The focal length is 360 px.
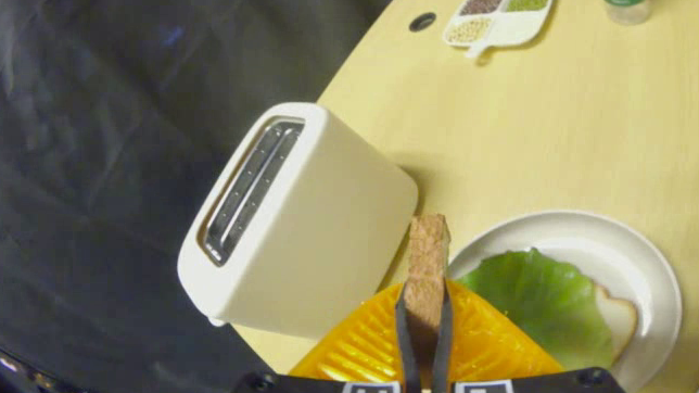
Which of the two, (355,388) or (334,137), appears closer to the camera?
(355,388)

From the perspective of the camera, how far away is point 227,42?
0.71 meters

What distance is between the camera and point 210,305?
239mm

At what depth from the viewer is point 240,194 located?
0.948 ft

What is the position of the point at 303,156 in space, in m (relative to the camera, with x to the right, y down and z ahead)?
(-0.034, -0.032, 0.259)

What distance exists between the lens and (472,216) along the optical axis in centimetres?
32.5

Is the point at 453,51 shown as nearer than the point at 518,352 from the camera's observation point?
No

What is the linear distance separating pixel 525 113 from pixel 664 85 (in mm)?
159

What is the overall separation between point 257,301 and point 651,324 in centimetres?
28.8

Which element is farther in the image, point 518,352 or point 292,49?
point 292,49

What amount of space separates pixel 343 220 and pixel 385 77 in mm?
339

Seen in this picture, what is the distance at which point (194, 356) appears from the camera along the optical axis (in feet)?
3.06

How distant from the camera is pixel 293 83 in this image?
82.9cm

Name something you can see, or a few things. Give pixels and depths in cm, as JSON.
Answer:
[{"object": "small white divided dish", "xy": [498, 16], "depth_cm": 40.4}, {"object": "round white plate", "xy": [648, 266], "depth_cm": 18.4}, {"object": "orange ridged plate", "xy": [366, 347], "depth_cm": 10.0}, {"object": "pale wooden table", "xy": [670, 147], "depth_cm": 21.2}, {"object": "leafy greens", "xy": [545, 299], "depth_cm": 21.5}, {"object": "white toaster", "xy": [295, 223], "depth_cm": 26.7}]

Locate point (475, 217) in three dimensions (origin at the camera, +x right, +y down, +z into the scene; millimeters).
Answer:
(118, 25, 322)

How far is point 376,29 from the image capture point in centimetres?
65.6

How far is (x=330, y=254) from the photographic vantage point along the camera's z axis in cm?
29.7

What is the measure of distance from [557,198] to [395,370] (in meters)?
0.26
